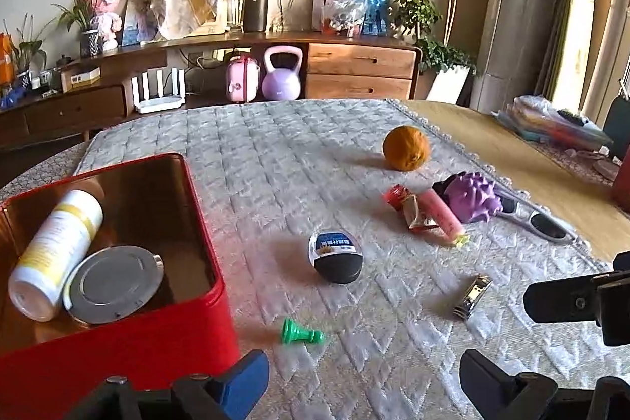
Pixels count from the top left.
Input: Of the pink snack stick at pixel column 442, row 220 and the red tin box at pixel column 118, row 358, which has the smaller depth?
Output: The red tin box is nearer.
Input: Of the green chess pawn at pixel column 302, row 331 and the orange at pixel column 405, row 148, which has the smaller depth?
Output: The green chess pawn is nearer.
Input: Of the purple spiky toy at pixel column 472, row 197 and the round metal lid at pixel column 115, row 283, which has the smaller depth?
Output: The round metal lid is nearer.
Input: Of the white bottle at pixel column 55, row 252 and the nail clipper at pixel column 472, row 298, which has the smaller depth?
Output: The white bottle is nearer.
